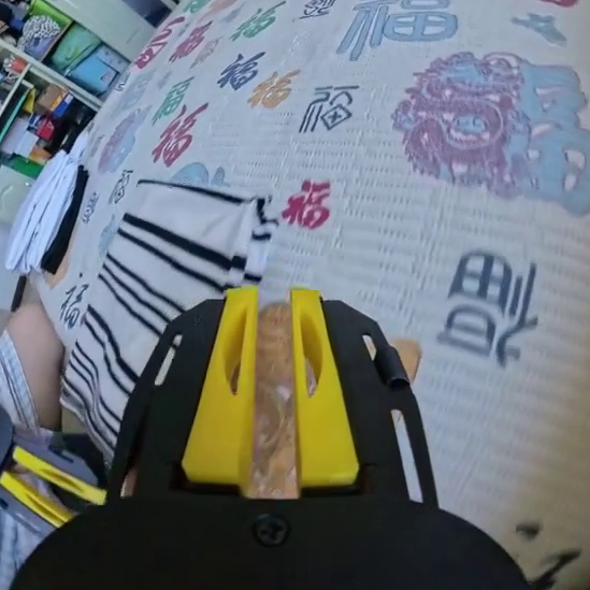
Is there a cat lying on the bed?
No, there isn't.
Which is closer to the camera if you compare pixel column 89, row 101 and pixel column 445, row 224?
pixel column 445, row 224
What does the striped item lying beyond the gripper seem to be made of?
Soft fabric
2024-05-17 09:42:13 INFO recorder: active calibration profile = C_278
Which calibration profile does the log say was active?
C_278
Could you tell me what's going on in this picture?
A black gripper with yellow fingers is held over a pale bed cover printed with colourful Chinese characters, with a folded black-and-white striped cloth lying on it and crowded shelves in the background.
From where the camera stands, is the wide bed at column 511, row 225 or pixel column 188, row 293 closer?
the wide bed at column 511, row 225
